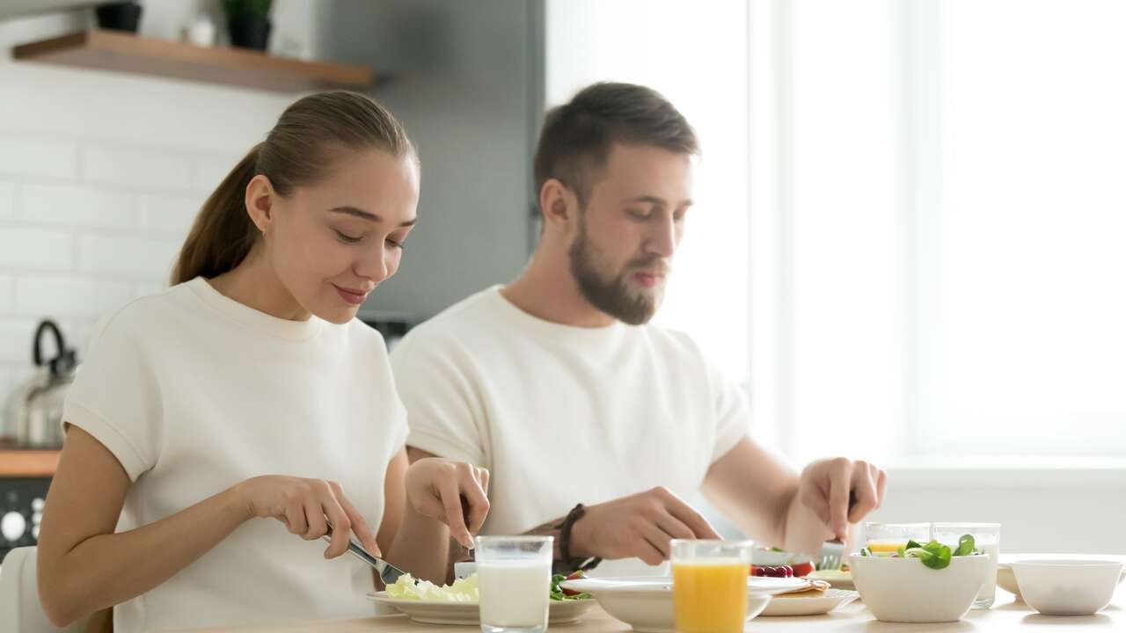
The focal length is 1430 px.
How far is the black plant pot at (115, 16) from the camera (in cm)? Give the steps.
Opposite edges: (94, 14), (142, 14)
Physical span ≈ 12.9 cm
Span in the image = 142 - 94 = 48 px
Depth = focal length × physical span / span in the image = 1430 × 12.9 / 48 = 384.3 cm
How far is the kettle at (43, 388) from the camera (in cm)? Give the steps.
Opposite edges: (53, 319), (28, 449)
Physical span ≈ 32.7 cm
Span in the image = √((53 - 28)² + (449 - 319)²) = 132 px
Depth = focal length × physical span / span in the image = 1430 × 32.7 / 132 = 354.3 cm
